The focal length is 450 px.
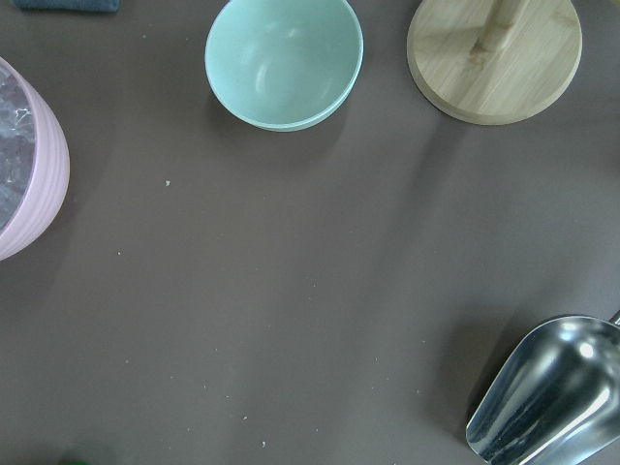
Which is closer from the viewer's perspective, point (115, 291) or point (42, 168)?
point (42, 168)

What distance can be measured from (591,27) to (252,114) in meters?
0.31

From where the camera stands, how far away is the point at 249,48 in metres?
0.41

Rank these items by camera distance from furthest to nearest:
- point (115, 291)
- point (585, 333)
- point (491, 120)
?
point (115, 291) > point (491, 120) > point (585, 333)

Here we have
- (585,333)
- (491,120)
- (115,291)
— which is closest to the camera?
(585,333)

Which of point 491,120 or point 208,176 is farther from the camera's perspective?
point 208,176

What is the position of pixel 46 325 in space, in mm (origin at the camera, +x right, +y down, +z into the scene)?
(-256, 91, 431)

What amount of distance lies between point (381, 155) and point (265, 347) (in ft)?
0.66

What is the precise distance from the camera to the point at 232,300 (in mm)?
410

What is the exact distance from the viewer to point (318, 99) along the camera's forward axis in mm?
411

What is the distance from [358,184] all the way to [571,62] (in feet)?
0.69

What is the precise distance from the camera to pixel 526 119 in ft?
1.30

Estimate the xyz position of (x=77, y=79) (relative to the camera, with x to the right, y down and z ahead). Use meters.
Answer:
(-0.241, -0.156, 0.460)

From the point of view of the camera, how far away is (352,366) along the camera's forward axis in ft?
1.28

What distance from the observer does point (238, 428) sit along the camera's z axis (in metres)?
0.40

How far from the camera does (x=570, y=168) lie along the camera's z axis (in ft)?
1.27

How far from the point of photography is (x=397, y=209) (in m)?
0.40

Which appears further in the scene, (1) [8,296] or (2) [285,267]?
(1) [8,296]

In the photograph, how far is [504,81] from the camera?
392 mm

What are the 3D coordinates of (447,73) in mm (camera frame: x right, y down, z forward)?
(121, -141, 399)

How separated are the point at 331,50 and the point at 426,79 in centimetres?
8.9

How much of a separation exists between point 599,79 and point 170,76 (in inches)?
15.63

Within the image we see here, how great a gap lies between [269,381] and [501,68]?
0.34 metres
